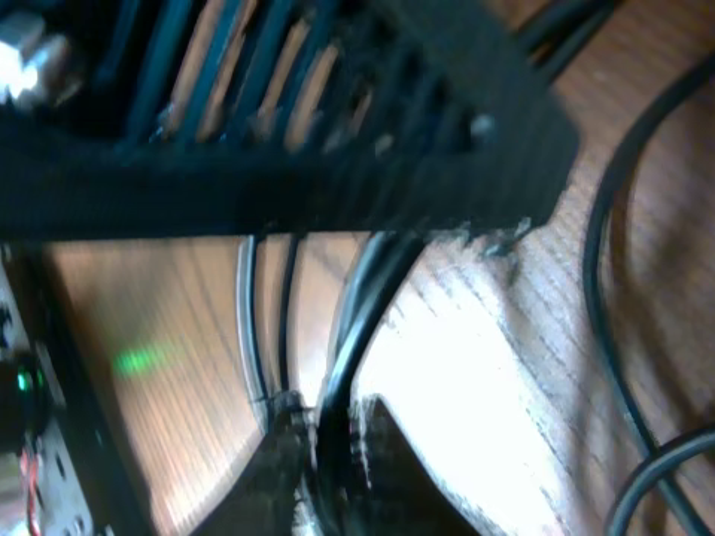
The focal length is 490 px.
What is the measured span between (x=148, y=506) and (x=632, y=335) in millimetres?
262

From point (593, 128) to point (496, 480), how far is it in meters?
0.108

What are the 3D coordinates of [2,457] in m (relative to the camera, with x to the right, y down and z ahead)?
(-0.210, 0.113, 0.270)

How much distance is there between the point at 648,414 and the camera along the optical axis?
0.131 m

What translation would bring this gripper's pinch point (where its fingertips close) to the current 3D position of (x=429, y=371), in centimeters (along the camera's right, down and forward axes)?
(3.1, 0.1, 7.1)

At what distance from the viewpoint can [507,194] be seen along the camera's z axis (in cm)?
6.2

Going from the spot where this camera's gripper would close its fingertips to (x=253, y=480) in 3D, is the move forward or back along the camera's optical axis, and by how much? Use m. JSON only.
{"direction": "back", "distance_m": 0.031}

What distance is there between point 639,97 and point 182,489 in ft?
0.849

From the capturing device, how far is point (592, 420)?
138 millimetres

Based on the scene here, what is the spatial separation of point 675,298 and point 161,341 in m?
0.229

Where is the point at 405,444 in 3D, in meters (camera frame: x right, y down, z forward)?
(0.007, 0.028, 0.076)

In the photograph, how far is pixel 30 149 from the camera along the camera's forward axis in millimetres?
40

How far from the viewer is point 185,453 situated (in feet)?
0.807

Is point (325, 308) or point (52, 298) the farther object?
point (52, 298)

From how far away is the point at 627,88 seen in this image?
132 mm

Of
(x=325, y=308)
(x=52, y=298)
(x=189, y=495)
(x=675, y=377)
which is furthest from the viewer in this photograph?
(x=52, y=298)

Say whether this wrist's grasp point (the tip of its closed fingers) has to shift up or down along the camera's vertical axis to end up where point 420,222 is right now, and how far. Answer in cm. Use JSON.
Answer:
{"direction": "up", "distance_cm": 4.0}

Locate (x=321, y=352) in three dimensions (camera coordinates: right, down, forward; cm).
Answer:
(-1.5, 3.4, 19.3)

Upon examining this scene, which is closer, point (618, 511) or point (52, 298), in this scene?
point (618, 511)

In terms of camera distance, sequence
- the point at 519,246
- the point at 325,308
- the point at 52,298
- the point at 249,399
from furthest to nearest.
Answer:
1. the point at 52,298
2. the point at 249,399
3. the point at 325,308
4. the point at 519,246

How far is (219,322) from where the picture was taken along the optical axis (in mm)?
227

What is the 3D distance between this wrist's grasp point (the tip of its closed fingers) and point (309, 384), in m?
0.104

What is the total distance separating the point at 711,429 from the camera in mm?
123

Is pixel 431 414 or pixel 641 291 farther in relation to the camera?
pixel 431 414

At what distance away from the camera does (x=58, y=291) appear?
325 mm

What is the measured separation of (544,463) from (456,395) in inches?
1.24

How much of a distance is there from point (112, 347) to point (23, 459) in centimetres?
8.6
